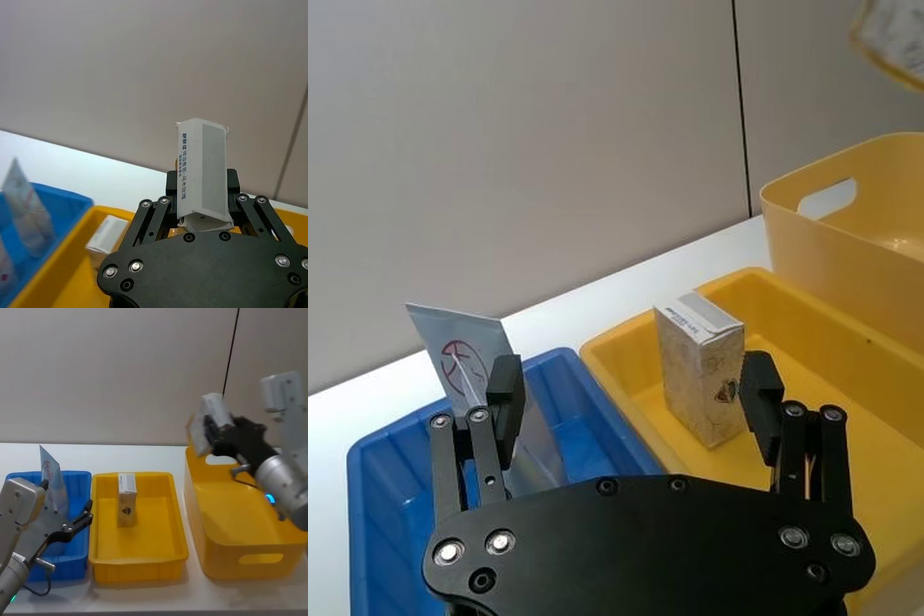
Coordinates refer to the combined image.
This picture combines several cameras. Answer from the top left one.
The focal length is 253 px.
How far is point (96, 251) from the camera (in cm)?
33.4
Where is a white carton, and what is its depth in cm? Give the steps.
Position in the image: (203, 173)
Opposite edges: (177, 175), (226, 173)
Span in the image = sqrt((226 - 177)**2 + (175 - 173)**2) = 49 px
Physical span ~ 3.0 cm
Distance = focal length * physical span / span in the image = 253 * 3.0 / 49 = 15.5 cm
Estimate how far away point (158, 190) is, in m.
0.588
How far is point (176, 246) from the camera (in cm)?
11.8
